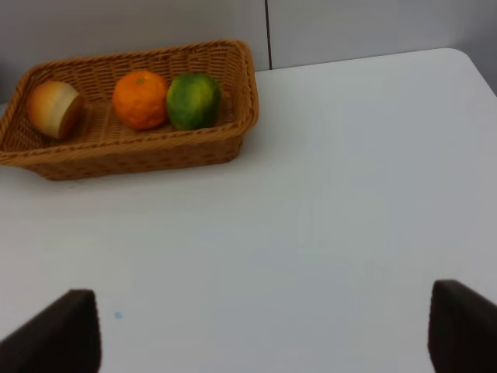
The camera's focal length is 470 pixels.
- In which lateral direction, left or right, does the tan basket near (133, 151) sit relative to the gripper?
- Left
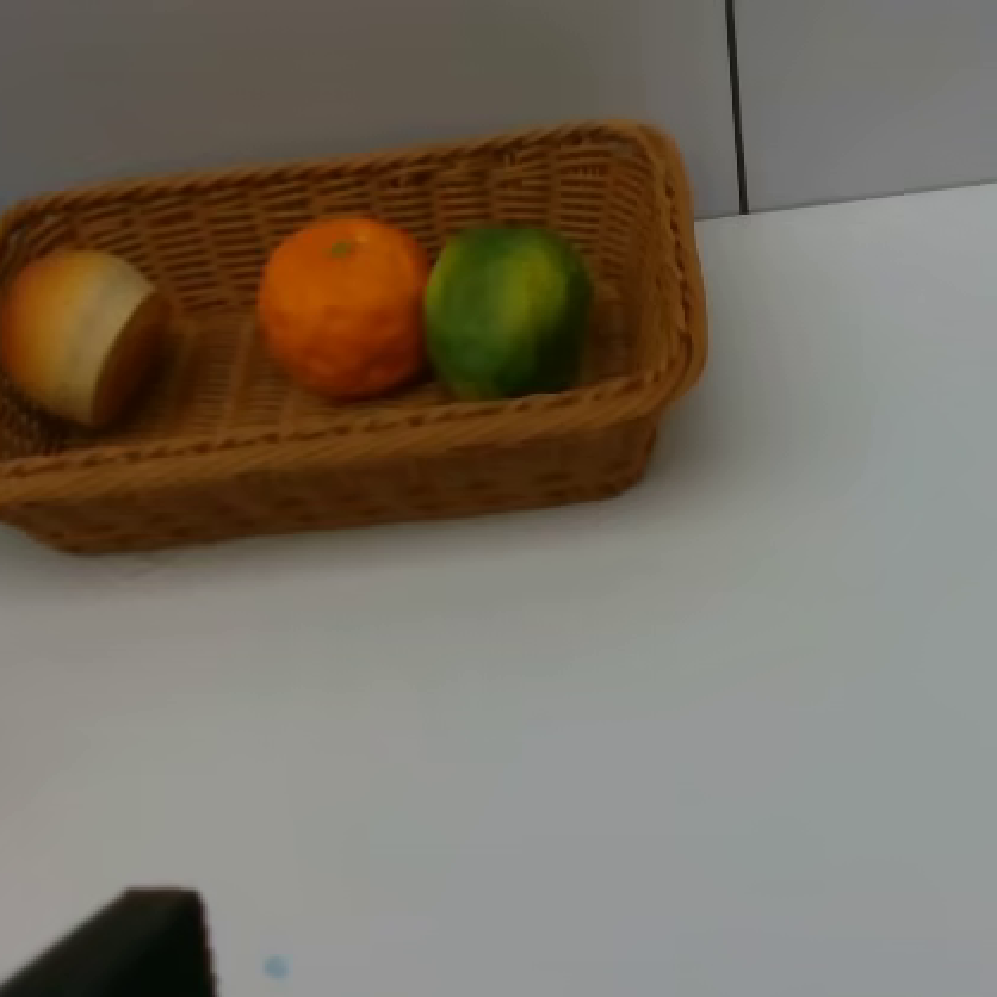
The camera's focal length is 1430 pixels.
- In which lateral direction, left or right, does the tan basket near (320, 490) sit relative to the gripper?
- Left
